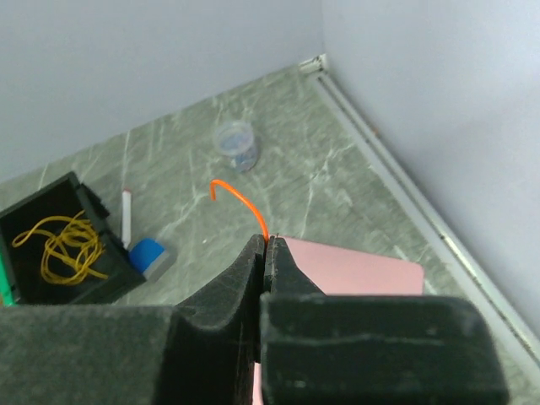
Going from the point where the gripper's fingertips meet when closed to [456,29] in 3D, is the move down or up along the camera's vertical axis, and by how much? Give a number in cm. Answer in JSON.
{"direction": "up", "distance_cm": 18.8}

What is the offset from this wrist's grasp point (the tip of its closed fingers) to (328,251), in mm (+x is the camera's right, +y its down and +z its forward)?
(77, 46, 324)

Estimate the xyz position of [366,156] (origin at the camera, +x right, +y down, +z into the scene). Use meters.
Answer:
(0.145, -0.069, 0.543)

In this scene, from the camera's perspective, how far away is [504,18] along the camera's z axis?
0.294 m

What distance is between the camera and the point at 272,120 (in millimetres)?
612

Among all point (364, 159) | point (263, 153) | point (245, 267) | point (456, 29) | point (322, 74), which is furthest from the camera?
point (322, 74)

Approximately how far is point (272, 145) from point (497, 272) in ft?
1.182

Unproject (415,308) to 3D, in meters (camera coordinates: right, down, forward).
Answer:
(0.013, 0.010, 0.033)

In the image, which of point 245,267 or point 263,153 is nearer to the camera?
point 245,267

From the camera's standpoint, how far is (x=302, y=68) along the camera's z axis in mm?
669

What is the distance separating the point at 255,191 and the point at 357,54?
266mm

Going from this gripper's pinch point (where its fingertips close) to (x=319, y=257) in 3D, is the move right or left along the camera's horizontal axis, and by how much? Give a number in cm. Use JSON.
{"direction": "right", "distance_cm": 6.4}

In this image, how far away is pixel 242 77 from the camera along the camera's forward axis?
0.657 metres

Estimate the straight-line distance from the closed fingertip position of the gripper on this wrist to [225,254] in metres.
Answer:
0.358

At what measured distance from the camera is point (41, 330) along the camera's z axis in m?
0.033

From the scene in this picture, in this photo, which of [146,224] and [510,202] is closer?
[510,202]

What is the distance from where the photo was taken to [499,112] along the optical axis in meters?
0.341

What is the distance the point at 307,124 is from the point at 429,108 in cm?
20.4

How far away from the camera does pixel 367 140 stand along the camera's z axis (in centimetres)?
57.1

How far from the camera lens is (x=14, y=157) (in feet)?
2.010

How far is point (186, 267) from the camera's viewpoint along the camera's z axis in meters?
0.498

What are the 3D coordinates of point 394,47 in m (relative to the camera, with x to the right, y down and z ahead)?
(0.159, -0.198, 0.459)

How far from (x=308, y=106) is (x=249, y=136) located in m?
0.140

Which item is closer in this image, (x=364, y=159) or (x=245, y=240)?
(x=245, y=240)

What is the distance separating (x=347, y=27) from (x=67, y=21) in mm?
395

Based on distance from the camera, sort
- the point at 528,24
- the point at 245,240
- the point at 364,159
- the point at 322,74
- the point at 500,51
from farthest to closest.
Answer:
1. the point at 322,74
2. the point at 364,159
3. the point at 245,240
4. the point at 500,51
5. the point at 528,24

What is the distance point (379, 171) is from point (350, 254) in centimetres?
13.8
